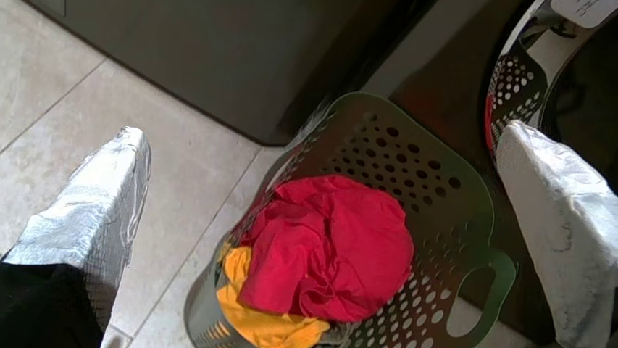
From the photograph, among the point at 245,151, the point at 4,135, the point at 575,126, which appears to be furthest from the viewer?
the point at 245,151

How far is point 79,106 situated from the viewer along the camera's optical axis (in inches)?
30.96

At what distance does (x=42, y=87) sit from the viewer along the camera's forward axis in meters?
0.77

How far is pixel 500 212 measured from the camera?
70.8 centimetres

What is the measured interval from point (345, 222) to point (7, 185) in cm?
51.0

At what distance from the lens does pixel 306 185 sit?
78.6 centimetres

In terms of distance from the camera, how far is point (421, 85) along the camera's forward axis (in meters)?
0.63

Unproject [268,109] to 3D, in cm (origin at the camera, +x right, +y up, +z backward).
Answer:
(-7.0, 11.3, -80.9)

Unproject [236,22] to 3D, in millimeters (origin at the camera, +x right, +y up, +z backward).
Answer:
(-106, 222, -678)

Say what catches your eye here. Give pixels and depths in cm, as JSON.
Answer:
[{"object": "basket", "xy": [443, 183], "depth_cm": 70.6}]

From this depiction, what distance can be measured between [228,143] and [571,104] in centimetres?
55.5

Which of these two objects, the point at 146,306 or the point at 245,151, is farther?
the point at 245,151

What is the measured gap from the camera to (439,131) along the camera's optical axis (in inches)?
25.99

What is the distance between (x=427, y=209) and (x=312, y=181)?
187 mm

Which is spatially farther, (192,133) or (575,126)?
(192,133)

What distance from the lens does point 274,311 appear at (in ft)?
2.15

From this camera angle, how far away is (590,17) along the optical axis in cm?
46.7

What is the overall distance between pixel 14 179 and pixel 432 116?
623 millimetres
